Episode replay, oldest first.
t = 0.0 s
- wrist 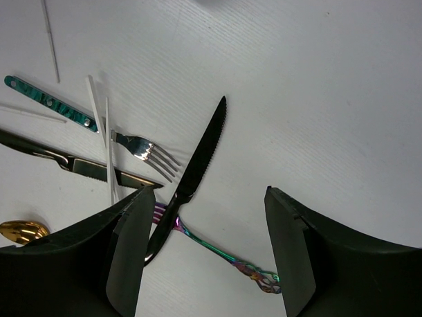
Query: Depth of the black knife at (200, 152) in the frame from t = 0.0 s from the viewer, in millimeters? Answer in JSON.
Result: {"estimate_mm": 284}
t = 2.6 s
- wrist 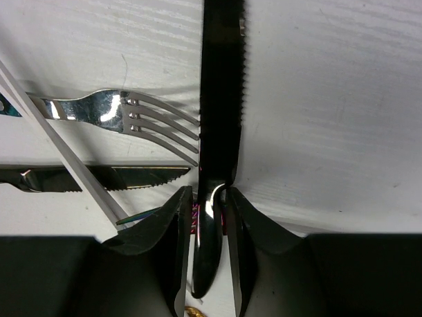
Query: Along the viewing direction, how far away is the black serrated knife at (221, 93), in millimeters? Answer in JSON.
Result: {"estimate_mm": 122}
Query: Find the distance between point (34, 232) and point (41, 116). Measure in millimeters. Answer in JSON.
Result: {"estimate_mm": 112}
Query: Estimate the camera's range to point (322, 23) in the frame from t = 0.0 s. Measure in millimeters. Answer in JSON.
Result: {"estimate_mm": 250}
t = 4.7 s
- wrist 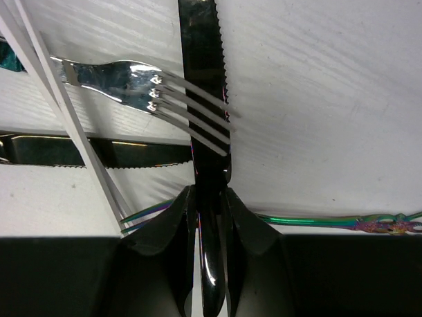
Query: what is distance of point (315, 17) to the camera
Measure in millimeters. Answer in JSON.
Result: {"estimate_mm": 118}
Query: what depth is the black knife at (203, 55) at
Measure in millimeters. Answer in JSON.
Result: {"estimate_mm": 118}
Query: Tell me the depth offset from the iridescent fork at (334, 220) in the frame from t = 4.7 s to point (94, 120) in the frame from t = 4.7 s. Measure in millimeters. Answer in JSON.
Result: {"estimate_mm": -30}
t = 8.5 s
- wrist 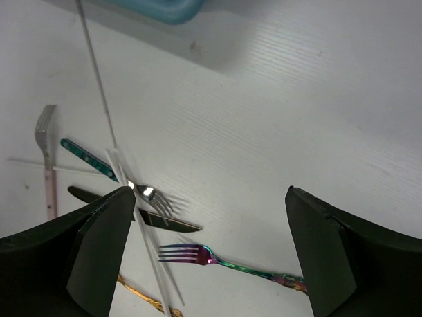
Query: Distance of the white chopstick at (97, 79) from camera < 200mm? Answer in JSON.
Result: {"estimate": false}
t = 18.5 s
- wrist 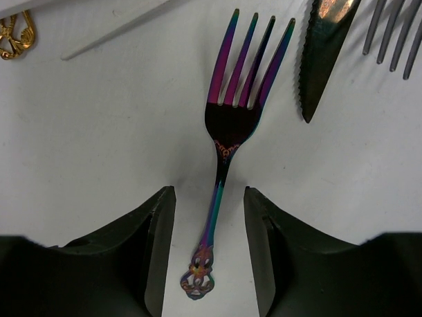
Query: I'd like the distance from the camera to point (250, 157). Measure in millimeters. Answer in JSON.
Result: {"estimate_mm": 144}
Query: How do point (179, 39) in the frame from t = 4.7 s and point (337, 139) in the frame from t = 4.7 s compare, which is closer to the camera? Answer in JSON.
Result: {"estimate": "point (179, 39) in the frame from t = 4.7 s"}
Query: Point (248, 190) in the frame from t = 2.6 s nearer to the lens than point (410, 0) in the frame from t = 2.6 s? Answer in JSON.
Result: {"estimate": false}
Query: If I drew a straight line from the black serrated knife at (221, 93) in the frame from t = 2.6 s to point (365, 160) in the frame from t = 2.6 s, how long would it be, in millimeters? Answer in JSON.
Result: {"estimate_mm": 73}
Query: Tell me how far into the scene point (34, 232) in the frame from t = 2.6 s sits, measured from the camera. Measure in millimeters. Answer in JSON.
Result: {"estimate_mm": 206}
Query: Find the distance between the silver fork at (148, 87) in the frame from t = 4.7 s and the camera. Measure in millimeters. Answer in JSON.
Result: {"estimate_mm": 129}
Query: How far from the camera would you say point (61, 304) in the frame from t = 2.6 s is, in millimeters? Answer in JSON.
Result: {"estimate_mm": 31}
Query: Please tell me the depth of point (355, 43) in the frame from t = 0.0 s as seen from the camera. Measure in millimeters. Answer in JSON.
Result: {"estimate_mm": 251}
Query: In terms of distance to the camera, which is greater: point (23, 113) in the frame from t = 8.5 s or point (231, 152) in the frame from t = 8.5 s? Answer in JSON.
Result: {"estimate": "point (23, 113) in the frame from t = 8.5 s"}
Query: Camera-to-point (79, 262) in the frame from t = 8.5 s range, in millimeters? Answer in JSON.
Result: {"estimate_mm": 89}
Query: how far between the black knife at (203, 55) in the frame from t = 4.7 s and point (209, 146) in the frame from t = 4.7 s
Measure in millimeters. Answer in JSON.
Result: {"estimate_mm": 42}
